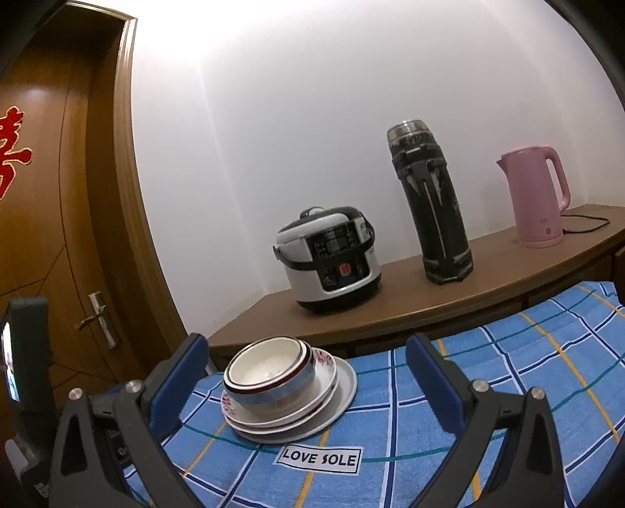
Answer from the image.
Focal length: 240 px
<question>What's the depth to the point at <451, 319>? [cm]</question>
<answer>I'd estimate 34.4 cm.</answer>
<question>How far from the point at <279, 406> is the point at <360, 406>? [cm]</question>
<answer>I get 10.2 cm.</answer>
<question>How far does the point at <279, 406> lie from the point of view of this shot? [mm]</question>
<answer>I'd say 242 mm.</answer>
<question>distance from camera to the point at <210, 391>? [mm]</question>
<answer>381 mm.</answer>
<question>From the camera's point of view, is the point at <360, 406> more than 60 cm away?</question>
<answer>nope</answer>
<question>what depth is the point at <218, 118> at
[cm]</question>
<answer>Estimated at 79.9 cm.</answer>
